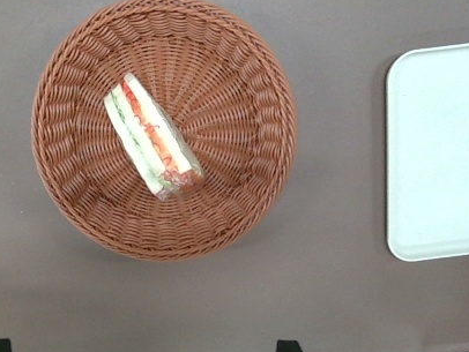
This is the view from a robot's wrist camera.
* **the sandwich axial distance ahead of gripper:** 30.3 centimetres
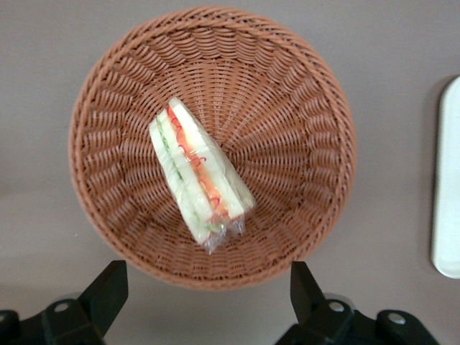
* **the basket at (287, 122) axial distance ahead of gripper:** 16.7 centimetres
